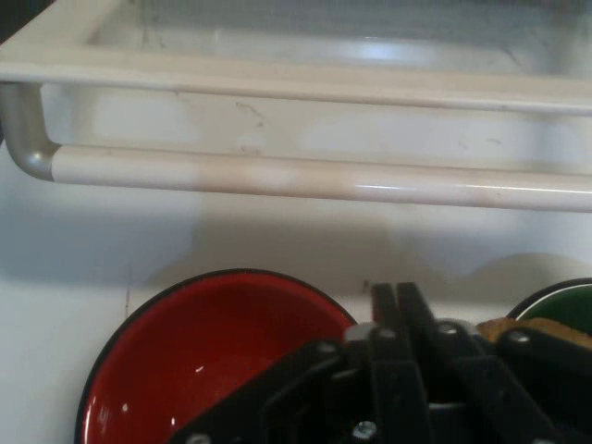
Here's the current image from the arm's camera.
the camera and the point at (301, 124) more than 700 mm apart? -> No
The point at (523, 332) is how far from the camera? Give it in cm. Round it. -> The point at (523, 332) lies at roughly 14 cm from the camera.
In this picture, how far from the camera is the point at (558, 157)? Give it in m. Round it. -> The point at (558, 157) appears at a camera distance of 0.42 m.
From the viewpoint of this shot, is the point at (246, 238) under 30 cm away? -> No
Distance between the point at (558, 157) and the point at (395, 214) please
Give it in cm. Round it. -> The actual distance between the point at (558, 157) and the point at (395, 214) is close to 14 cm.
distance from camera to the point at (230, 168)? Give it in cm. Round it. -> The point at (230, 168) lies at roughly 27 cm from the camera.
